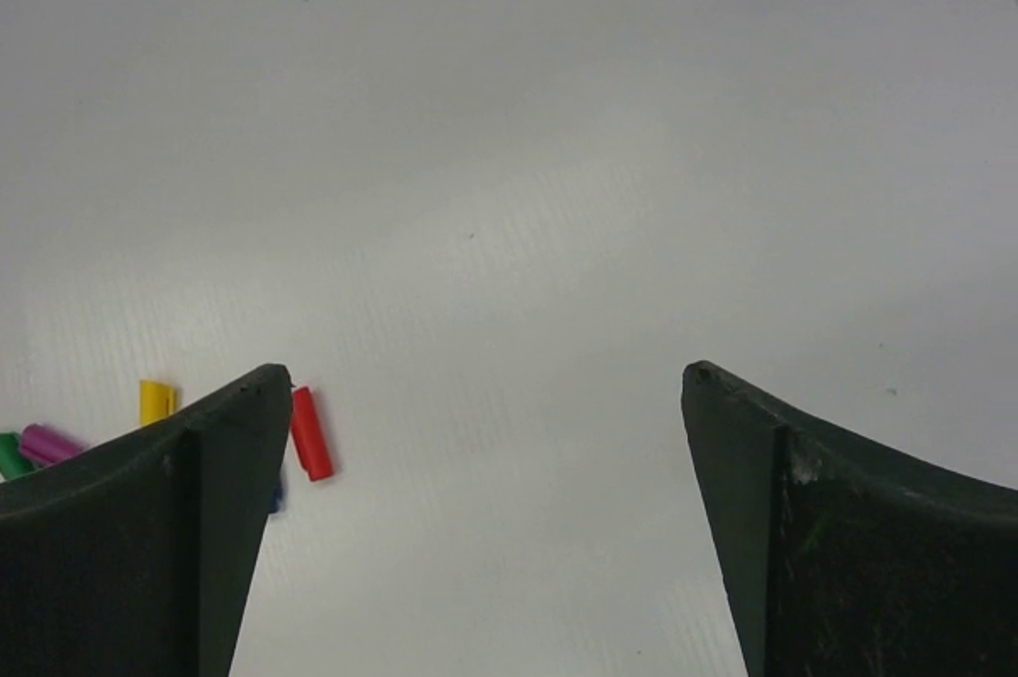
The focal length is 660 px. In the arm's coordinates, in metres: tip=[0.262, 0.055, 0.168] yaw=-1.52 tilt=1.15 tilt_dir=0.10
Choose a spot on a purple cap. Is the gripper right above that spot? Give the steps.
Purple cap: pixel (42, 445)
Going straight down, the gripper lands at: (524, 429)
Offset right in the picture ≈ -0.223 m
Offset up in the picture ≈ -0.007 m
Picture right, in the arm's axes = (cos(yaw), sin(yaw)) = (cos(-1.52), sin(-1.52)) = (0.051, -0.999)
Picture up, in the arm's axes = (-sin(yaw), cos(yaw)) = (0.999, 0.051)
Move = offset right × picture right + offset up × picture up = -0.223 × (0.051, -0.999) + (-0.007) × (0.999, 0.051) = (-0.018, 0.222) m
Target = tip + move = (0.262, 0.055) + (-0.018, 0.222) = (0.244, 0.277) m
Distance to move = √((-0.018)² + 0.222²) = 0.223 m
Lined up (within 0.02 m)? 0.223 ≥ 0.02, so no
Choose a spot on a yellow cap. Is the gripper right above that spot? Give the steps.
Yellow cap: pixel (159, 398)
Going straight down, the gripper lands at: (524, 429)
Offset right in the picture ≈ -0.168 m
Offset up in the picture ≈ 0.015 m
Picture right, in the arm's axes = (cos(yaw), sin(yaw)) = (cos(-1.52), sin(-1.52)) = (0.051, -0.999)
Picture up, in the arm's axes = (-sin(yaw), cos(yaw)) = (0.999, 0.051)
Move = offset right × picture right + offset up × picture up = -0.168 × (0.051, -0.999) + 0.015 × (0.999, 0.051) = (0.006, 0.169) m
Target = tip + move = (0.262, 0.055) + (0.006, 0.169) = (0.268, 0.224) m
Distance to move = √(0.006² + 0.169²) = 0.169 m
Lined up (within 0.02 m)? 0.169 ≥ 0.02, so no
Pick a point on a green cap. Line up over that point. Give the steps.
Green cap: pixel (0, 445)
Going straight down, the gripper lands at: (524, 429)
Offset right in the picture ≈ -0.244 m
Offset up in the picture ≈ -0.007 m
Picture right, in the arm's axes = (cos(yaw), sin(yaw)) = (cos(-1.52), sin(-1.52)) = (0.051, -0.999)
Picture up, in the arm's axes = (-sin(yaw), cos(yaw)) = (0.999, 0.051)
Move = offset right × picture right + offset up × picture up = -0.244 × (0.051, -0.999) + (-0.007) × (0.999, 0.051) = (-0.019, 0.243) m
Target = tip + move = (0.262, 0.055) + (-0.019, 0.243) = (0.243, 0.298) m
Distance to move = √((-0.019)² + 0.243²) = 0.244 m
Lined up before moving (within 0.02 m)? 0.244 ≥ 0.02, so no
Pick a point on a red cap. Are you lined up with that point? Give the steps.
Red cap: pixel (307, 437)
Going straight down, the gripper lands at: (524, 429)
Offset right in the picture ≈ -0.096 m
Offset up in the picture ≈ -0.003 m
Picture right, in the arm's axes = (cos(yaw), sin(yaw)) = (cos(-1.52), sin(-1.52)) = (0.051, -0.999)
Picture up, in the arm's axes = (-sin(yaw), cos(yaw)) = (0.999, 0.051)
Move = offset right × picture right + offset up × picture up = -0.096 × (0.051, -0.999) + (-0.003) × (0.999, 0.051) = (-0.008, 0.096) m
Target = tip + move = (0.262, 0.055) + (-0.008, 0.096) = (0.254, 0.151) m
Distance to move = √((-0.008)² + 0.096²) = 0.096 m
Lined up (within 0.02 m)? 0.096 ≥ 0.02, so no
